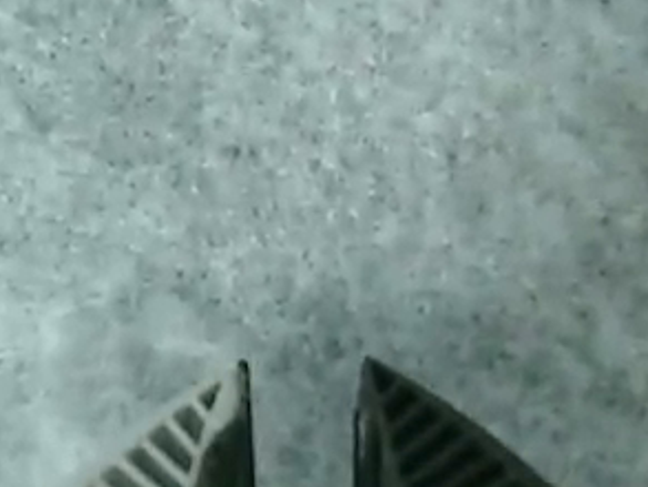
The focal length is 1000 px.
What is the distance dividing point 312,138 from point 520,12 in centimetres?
3.4

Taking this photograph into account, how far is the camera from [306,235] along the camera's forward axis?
5.54 inches

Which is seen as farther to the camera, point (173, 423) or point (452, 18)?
point (452, 18)

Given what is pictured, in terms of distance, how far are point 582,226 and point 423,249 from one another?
0.91 inches

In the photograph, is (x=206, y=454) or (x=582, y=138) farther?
(x=582, y=138)

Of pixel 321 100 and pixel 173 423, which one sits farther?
pixel 321 100

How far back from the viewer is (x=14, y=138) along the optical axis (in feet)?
0.460

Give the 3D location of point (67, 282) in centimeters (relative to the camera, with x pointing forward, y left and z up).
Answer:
(14.0, 3.6, -0.5)

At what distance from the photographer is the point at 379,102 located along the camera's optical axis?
0.141 metres

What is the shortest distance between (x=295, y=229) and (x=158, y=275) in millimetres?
20

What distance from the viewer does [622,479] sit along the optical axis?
14.1cm

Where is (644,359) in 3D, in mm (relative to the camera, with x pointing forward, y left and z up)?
(140, -46, -17)

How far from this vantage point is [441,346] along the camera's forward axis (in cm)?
14.1

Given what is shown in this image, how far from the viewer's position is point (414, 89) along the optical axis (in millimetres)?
140

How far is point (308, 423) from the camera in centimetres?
14.0

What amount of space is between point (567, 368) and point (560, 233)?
1.9 centimetres

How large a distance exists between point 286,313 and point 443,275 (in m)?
0.023

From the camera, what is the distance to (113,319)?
0.461 feet

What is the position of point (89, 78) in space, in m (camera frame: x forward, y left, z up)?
(0.140, 0.032, 0.023)

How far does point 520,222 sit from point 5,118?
7.3 cm

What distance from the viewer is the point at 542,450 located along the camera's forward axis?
141 mm
